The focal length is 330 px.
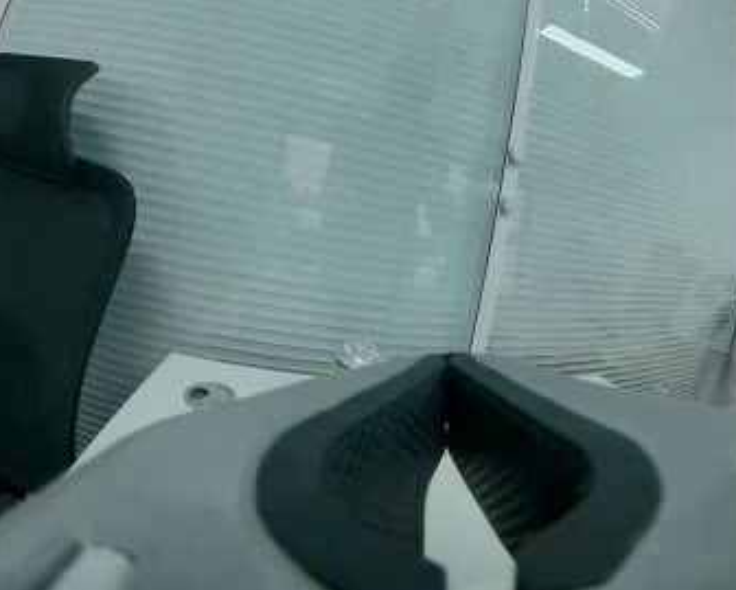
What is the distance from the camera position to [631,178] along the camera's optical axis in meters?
0.57

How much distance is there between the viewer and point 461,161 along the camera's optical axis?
0.53 m

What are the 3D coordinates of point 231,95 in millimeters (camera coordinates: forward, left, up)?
(470, 239, 304)

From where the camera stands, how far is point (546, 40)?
1.513ft

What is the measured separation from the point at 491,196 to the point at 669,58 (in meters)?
0.70

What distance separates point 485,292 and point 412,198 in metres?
0.22

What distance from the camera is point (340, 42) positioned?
45.4cm

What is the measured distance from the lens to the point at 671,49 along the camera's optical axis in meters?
0.47

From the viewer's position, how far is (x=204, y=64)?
1.478 ft

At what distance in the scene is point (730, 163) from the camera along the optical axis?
58.9cm

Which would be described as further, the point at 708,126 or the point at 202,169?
the point at 708,126

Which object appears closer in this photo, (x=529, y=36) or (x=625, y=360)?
(x=529, y=36)

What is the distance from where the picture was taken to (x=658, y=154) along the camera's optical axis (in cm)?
55.7

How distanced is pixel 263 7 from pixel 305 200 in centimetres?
34.2

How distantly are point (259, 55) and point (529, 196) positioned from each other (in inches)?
21.56

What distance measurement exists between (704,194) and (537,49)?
68.5 cm

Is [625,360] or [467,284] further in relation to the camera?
[625,360]

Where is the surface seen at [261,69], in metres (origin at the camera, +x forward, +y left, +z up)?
(0.461, 0.193, 0.350)

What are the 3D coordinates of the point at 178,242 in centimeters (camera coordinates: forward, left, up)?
(53.5, 31.6, 7.2)

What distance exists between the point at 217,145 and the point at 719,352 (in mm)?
1555

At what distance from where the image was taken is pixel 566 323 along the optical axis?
64.7 cm
